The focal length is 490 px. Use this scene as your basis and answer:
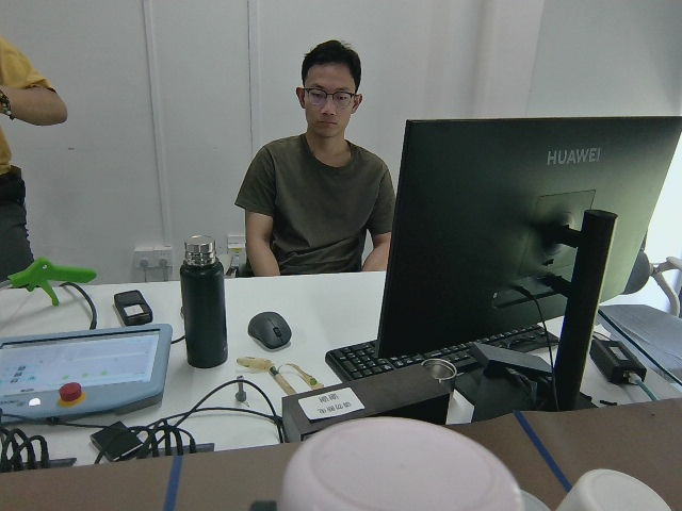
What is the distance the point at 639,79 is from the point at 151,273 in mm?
2236

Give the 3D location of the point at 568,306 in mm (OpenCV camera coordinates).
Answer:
(314, 73, 683)

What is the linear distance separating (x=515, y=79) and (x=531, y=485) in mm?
1670

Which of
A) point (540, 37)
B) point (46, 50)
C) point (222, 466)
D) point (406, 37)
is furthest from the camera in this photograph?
point (406, 37)

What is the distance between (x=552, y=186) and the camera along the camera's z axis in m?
0.661

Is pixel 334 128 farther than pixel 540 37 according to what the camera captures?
No

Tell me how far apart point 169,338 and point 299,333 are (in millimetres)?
242

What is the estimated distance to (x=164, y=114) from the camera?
2.167 metres

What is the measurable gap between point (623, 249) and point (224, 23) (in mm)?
1875

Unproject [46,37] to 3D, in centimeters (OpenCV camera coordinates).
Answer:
(-119.3, -87.2, 197.7)

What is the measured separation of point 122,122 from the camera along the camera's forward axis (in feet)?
7.031

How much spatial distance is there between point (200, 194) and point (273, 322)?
1.535 meters

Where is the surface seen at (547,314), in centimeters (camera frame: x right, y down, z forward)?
(32.3, 9.6, 77.8)

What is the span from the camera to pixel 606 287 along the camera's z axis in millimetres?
843

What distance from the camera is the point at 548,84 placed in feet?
5.809

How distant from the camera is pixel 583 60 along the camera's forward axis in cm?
176.4

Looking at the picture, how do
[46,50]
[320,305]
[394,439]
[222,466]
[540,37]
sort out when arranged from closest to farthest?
1. [394,439]
2. [222,466]
3. [320,305]
4. [540,37]
5. [46,50]

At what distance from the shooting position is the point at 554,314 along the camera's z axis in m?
0.789

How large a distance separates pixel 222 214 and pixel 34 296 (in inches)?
52.55

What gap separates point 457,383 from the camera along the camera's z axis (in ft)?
2.722

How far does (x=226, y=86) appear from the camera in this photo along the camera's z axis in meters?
2.184

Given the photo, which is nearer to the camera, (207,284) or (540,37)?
(207,284)

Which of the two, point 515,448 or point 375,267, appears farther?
point 375,267
